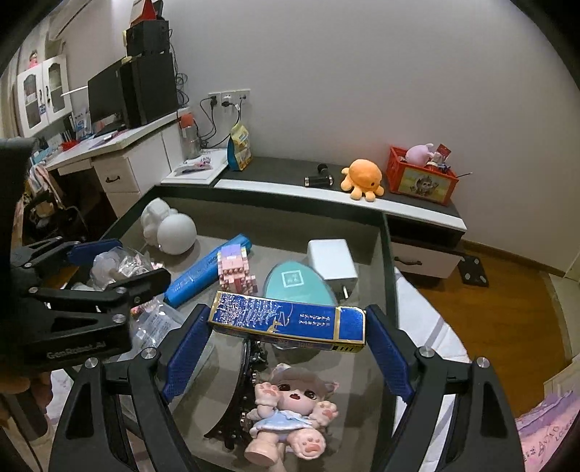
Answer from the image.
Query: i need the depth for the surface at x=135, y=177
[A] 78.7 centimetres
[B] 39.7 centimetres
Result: [A] 78.7 centimetres
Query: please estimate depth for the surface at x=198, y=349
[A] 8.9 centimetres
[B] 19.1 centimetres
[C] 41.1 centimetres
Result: [A] 8.9 centimetres
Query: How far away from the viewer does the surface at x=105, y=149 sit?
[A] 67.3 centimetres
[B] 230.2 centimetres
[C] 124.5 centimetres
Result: [A] 67.3 centimetres
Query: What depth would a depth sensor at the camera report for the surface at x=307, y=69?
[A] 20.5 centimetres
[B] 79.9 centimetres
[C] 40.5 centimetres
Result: [B] 79.9 centimetres
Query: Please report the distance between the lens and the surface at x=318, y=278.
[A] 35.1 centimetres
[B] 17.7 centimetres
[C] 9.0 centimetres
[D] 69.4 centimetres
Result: [B] 17.7 centimetres
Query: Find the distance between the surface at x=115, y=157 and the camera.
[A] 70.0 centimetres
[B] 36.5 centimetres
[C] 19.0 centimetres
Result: [A] 70.0 centimetres
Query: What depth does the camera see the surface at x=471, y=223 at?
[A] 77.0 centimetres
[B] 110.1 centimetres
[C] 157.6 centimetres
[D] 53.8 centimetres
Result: [B] 110.1 centimetres
